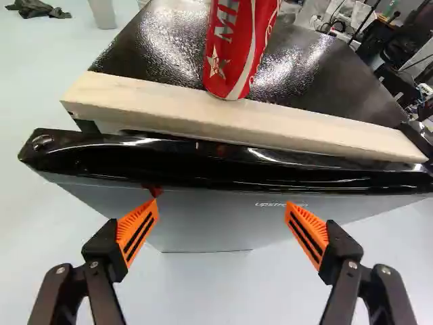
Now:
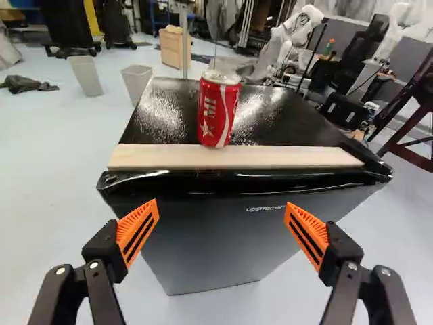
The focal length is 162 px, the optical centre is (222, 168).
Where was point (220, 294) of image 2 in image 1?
[211, 256]
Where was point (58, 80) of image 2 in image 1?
[71, 6]
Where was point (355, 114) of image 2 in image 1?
[403, 96]
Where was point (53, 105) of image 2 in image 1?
[63, 35]
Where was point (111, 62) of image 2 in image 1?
out of view
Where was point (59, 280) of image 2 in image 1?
on the gripper
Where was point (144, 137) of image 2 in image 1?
[126, 66]
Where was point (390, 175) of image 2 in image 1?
out of view
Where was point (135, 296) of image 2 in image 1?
hidden
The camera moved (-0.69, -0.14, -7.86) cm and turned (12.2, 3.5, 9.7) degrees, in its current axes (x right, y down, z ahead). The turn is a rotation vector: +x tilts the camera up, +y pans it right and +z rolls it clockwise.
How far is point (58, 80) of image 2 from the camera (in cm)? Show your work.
In image 1: (71, 6)
Lens distortion: too large to triangulate
Depth ≈ 222.4 cm
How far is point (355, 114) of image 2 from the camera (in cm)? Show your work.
In image 1: (403, 96)
Lens distortion: too large to triangulate
Depth ≈ 128.9 cm
